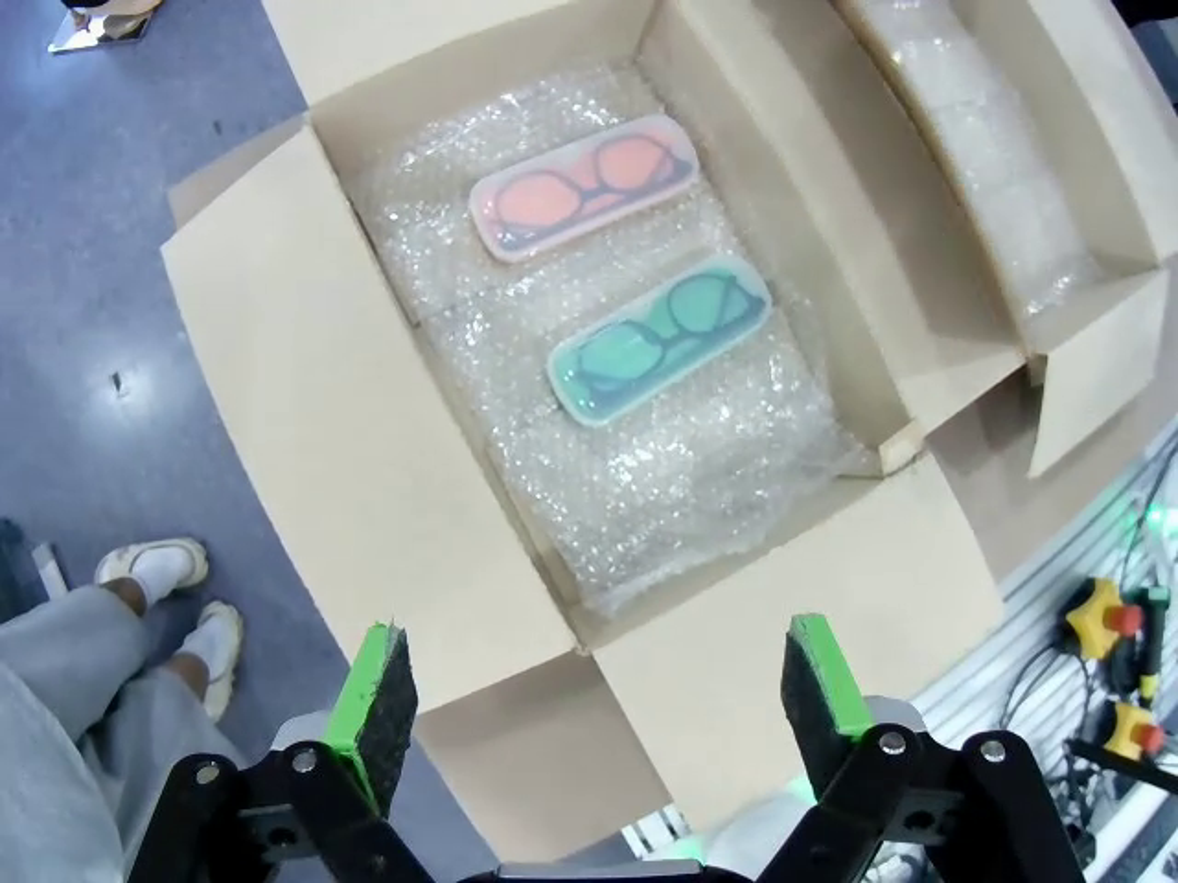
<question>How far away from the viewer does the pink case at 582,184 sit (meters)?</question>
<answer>Roughly 0.434 meters.</answer>
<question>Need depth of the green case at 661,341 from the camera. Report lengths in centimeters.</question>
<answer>Maybe 42.9 centimeters.</answer>
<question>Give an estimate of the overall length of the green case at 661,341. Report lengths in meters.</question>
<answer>Best guess, 0.160 meters.</answer>
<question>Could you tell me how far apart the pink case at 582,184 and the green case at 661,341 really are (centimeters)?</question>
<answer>It comes to 12.3 centimeters.</answer>
